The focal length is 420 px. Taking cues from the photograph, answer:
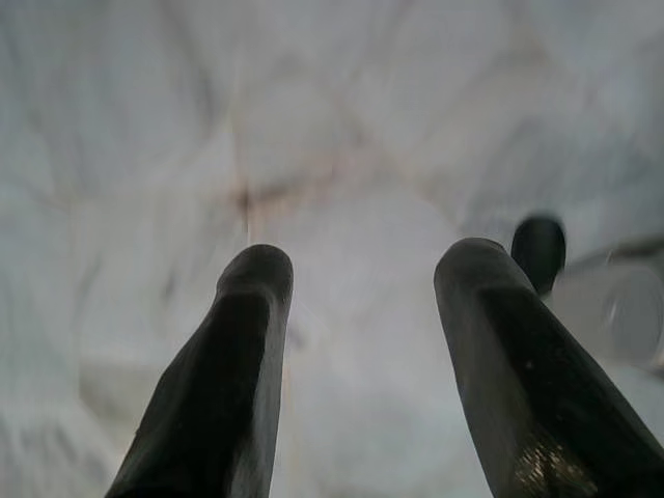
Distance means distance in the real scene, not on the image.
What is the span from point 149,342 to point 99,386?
0.158 meters

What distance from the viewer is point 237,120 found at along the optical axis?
0.667 metres

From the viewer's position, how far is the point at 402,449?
0.633 meters

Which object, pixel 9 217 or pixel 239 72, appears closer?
pixel 239 72

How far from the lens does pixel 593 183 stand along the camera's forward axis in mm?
556

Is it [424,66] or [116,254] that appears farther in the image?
[116,254]

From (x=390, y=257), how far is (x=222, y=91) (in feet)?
1.257

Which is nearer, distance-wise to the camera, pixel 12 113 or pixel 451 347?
pixel 451 347

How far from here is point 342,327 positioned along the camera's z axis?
2.110ft

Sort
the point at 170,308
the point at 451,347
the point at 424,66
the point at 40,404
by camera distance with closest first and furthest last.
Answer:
the point at 451,347 → the point at 424,66 → the point at 170,308 → the point at 40,404

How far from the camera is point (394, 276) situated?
621 millimetres

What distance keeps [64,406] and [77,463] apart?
114 millimetres

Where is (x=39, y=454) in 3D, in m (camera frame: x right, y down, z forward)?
(-0.590, 0.412, 0.828)

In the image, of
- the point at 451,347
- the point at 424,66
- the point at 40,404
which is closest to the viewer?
the point at 451,347

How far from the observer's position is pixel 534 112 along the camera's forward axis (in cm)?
56.6

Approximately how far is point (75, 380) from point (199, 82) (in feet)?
2.010

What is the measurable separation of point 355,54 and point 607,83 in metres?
0.341

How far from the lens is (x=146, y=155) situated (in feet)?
2.487

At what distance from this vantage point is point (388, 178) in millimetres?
613

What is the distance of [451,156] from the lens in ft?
1.941

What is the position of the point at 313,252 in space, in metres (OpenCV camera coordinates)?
(-0.032, 0.005, 0.645)

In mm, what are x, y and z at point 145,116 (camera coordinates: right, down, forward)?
(-350, -245, 768)

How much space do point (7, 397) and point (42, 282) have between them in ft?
0.825
